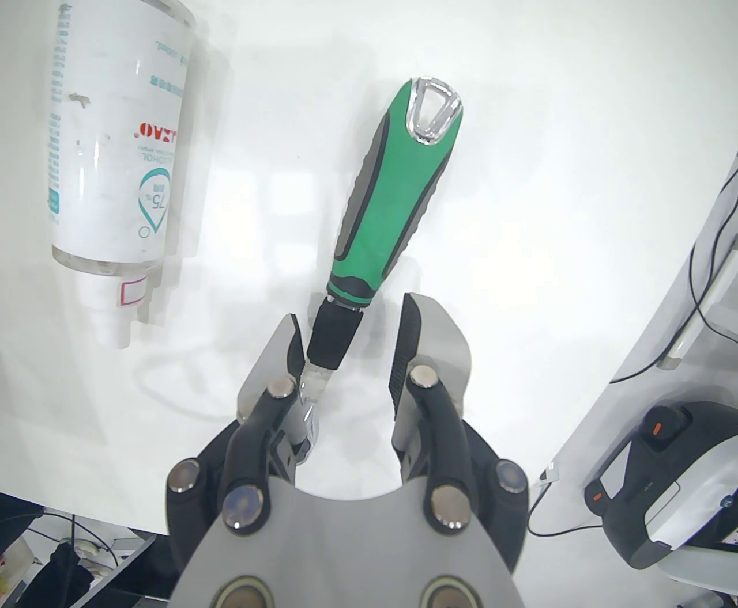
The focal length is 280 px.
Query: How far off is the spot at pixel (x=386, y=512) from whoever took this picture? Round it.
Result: ~6 cm.
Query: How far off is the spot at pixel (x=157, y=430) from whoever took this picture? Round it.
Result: ~19 cm.
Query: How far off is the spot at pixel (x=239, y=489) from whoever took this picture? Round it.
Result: ~6 cm.
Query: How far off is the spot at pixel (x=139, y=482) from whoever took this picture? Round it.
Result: ~20 cm.
